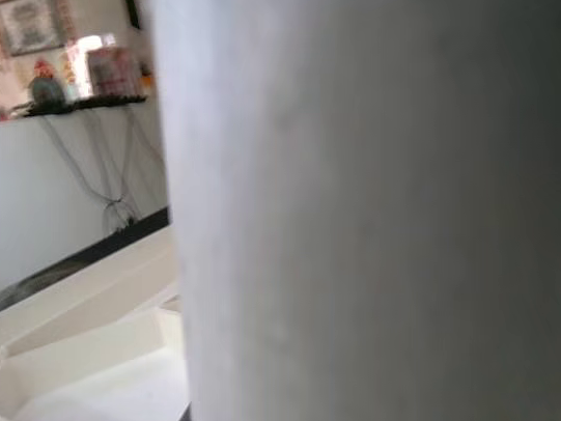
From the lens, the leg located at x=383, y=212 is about 0.044 m away.
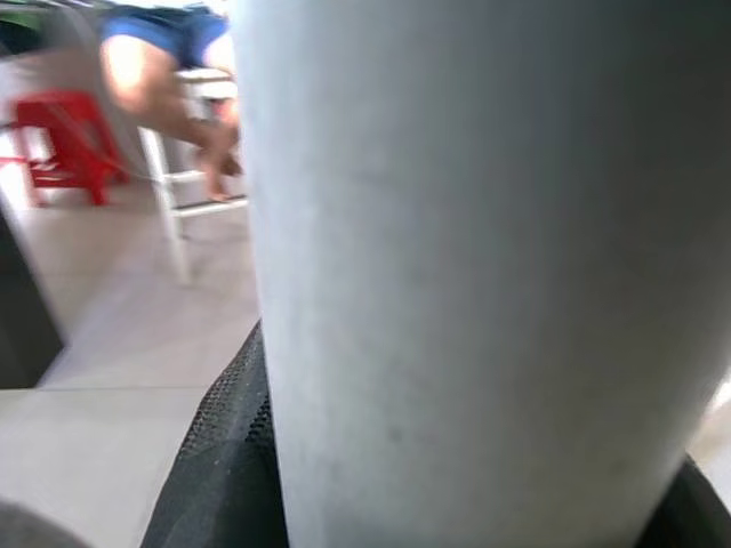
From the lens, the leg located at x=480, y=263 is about 0.040 m away.
